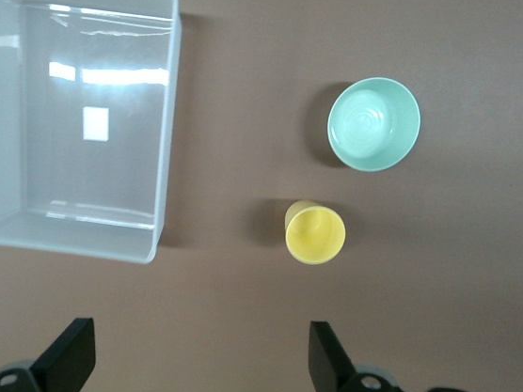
With the camera unmoved, the horizontal direction the bowl at (374, 119) must move in to be centred is left.
The vertical direction in the image that takes the gripper away from the bowl at (374, 119) is down.
In image terms, to be aligned with the gripper, the cup at (315, 232) must travel to the left.
